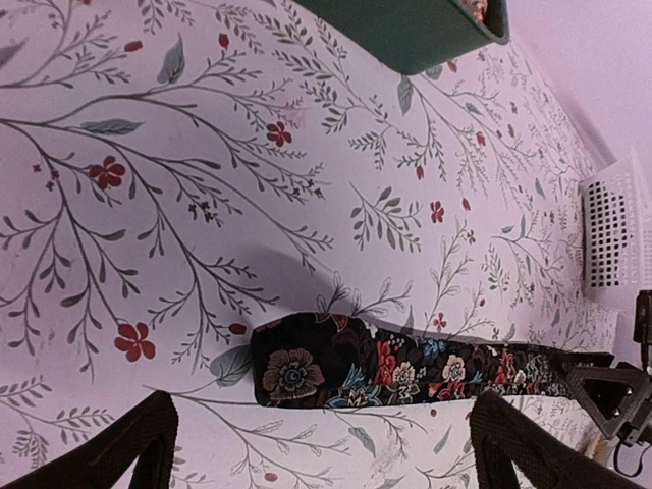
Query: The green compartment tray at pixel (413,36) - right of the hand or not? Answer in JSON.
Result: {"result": true}
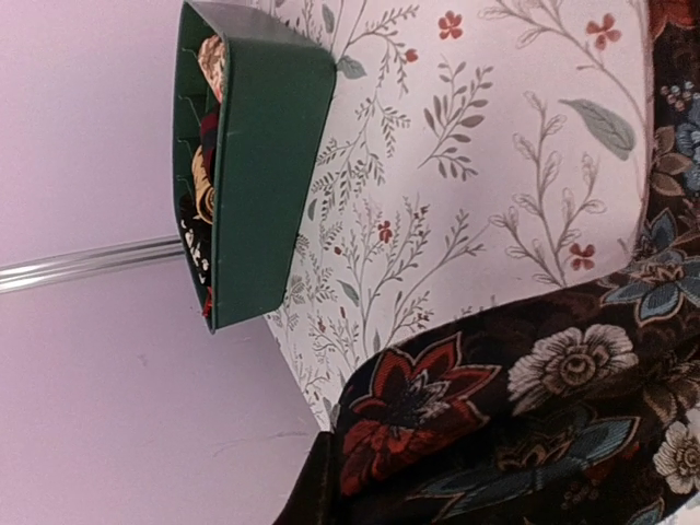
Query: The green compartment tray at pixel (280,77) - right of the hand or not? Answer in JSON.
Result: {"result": false}
